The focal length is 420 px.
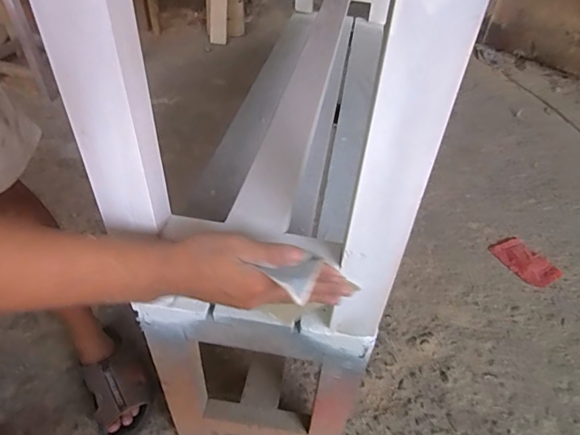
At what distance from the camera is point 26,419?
863 millimetres

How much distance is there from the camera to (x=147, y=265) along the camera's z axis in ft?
1.155

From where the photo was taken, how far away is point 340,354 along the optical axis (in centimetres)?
52.8

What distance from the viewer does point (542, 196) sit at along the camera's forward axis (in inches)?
58.84

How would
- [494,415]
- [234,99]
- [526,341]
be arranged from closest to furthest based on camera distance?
[494,415] → [526,341] → [234,99]

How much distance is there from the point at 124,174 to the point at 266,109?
1.700 feet

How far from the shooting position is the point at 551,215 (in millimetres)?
1408

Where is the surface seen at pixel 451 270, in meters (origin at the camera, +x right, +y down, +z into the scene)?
(0.477, 0.155, 1.198)

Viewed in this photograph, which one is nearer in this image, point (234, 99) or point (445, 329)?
point (445, 329)

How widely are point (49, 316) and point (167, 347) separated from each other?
0.560 meters

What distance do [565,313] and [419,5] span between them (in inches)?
45.15

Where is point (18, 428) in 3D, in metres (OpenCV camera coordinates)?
(-0.525, 0.411, 0.849)

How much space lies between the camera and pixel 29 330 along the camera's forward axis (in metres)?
0.980

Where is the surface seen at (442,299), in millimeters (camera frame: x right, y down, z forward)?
(420, 226, 1122)

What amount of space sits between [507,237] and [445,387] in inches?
23.88

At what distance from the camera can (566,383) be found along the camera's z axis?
94.2 centimetres

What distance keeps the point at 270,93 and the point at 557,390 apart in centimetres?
93.9

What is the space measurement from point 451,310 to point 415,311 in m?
0.103

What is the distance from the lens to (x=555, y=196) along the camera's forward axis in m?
1.492

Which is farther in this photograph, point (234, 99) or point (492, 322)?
point (234, 99)

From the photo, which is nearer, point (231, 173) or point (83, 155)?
point (83, 155)

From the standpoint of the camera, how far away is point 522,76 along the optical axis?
2395 millimetres

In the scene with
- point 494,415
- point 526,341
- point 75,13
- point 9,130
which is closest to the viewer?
point 75,13
